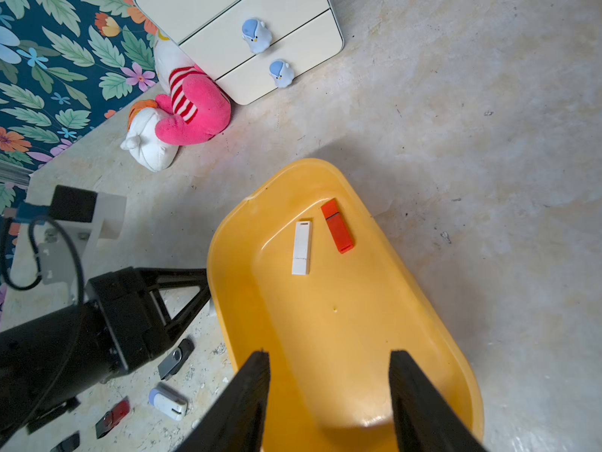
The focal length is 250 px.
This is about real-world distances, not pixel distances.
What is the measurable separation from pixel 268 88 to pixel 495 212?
31.6cm

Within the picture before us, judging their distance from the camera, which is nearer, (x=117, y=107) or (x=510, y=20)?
(x=510, y=20)

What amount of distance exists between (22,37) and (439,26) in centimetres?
66.2

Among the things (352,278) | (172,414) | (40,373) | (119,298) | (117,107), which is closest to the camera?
(40,373)

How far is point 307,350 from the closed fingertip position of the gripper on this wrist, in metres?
0.18

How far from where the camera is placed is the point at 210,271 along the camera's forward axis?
0.25m

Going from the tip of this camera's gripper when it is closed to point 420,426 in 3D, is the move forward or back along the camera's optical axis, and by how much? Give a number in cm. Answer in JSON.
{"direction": "back", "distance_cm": 3.0}

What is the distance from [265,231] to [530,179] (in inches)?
10.18

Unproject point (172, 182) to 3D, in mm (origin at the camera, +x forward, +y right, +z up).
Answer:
(430, -209, 67)

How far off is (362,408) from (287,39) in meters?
0.38

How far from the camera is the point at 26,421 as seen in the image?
150 millimetres

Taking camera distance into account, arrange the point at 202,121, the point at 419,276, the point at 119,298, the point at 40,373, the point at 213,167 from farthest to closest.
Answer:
1. the point at 213,167
2. the point at 202,121
3. the point at 419,276
4. the point at 119,298
5. the point at 40,373

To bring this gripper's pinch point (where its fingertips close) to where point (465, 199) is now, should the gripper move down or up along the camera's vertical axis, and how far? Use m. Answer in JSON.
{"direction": "up", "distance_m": 0.072}

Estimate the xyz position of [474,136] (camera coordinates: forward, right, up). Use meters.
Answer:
(0.233, 0.169, 0.081)

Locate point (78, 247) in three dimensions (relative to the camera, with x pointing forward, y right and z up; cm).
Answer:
(20.0, -16.4, -1.5)

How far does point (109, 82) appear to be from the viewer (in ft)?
1.79

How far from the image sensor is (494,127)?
22.7 centimetres

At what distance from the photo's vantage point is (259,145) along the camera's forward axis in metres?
0.36

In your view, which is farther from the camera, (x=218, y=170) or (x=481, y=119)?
(x=218, y=170)

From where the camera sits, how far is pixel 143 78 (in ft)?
1.80

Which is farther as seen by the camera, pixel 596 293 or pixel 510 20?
pixel 510 20

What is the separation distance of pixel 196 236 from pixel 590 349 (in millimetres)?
416

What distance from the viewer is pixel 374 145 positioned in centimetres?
27.9

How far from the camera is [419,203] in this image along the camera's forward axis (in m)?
0.24

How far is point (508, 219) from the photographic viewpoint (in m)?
0.21

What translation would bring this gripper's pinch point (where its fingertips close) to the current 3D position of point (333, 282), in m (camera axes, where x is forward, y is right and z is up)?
(0.167, 0.028, -0.005)

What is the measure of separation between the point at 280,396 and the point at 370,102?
305 mm
